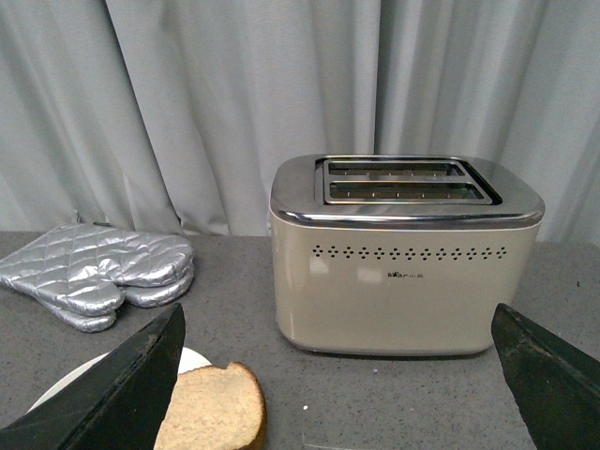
[INFO] offset from gripper axis to the bread at <217, 408>: 8 centimetres to the left, 23 centimetres down.
[INFO] Vertical end effector aim correction toward the plate at <192, 360> (wrist cam): Down.
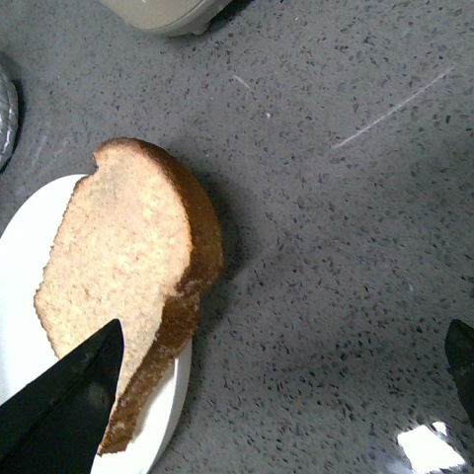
[INFO] offset from gripper axis to the plate at <12, 346>: 17 centimetres to the left, 13 centimetres down.
